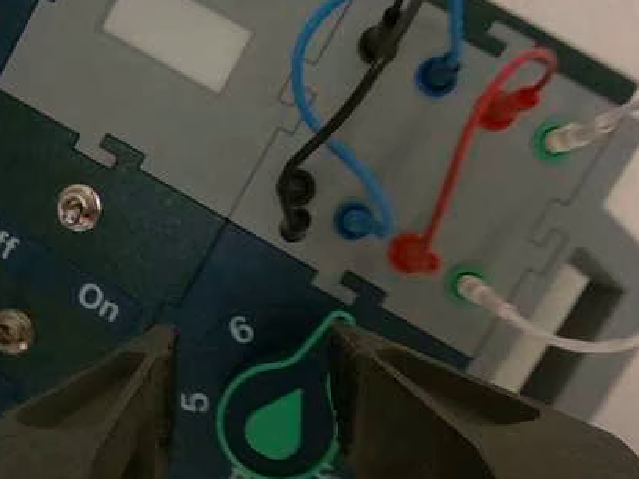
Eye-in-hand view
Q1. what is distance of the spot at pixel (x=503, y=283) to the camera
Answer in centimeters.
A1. It's roughly 24.1 cm from the lens.

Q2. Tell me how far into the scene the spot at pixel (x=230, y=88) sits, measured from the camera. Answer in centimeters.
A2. That's 23.2 cm.

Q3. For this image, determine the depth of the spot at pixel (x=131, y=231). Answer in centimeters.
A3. That's 23.3 cm.

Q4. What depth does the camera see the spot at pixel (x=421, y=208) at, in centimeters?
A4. 23.8 cm or so.

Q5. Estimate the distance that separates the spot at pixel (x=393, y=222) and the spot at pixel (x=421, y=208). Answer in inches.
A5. approx 0.4 in

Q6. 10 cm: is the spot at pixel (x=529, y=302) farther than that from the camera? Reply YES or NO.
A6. YES

